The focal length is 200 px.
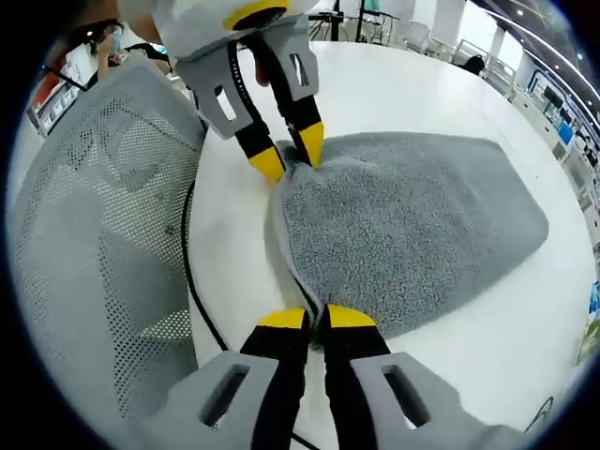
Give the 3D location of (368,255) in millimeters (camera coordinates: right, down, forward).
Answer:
(41, 26, 133)

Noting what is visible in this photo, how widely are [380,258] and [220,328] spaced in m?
0.126

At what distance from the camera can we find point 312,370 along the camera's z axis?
0.341 feet

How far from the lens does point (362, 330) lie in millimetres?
79

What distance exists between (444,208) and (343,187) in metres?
0.094

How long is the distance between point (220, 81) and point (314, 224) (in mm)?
120

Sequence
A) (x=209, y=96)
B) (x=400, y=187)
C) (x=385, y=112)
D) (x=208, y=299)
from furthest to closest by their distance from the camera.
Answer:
(x=385, y=112)
(x=400, y=187)
(x=208, y=299)
(x=209, y=96)

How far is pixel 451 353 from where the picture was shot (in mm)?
99

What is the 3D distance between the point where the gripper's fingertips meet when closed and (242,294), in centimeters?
6.0

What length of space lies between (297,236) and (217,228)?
2.79 inches

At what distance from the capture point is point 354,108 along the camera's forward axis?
9.33 inches

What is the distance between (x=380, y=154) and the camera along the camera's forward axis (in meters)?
0.174

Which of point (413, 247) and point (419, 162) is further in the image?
point (419, 162)

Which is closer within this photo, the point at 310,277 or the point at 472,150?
the point at 310,277

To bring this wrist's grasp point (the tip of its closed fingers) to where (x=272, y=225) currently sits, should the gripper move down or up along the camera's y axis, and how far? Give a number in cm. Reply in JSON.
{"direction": "up", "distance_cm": 5.0}

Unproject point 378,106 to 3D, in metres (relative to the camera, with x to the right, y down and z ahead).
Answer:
(0.098, -0.162, 0.243)

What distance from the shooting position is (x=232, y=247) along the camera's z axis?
14.7 centimetres

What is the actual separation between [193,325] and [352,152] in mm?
203

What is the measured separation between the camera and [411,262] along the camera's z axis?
0.422ft

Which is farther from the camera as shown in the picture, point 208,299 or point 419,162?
point 419,162

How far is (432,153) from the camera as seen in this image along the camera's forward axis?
0.171m

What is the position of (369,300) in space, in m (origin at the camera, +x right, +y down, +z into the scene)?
(0.039, 0.054, 0.120)

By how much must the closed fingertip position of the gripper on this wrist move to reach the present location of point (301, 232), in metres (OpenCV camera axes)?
(-0.018, -0.046, 0.017)

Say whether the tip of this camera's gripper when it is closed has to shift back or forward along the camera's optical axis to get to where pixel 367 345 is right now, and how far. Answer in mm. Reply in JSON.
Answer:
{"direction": "back", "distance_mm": 60}

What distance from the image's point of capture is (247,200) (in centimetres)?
16.7

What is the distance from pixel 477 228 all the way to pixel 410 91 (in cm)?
29.0

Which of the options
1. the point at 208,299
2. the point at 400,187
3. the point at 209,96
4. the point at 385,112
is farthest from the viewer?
the point at 385,112
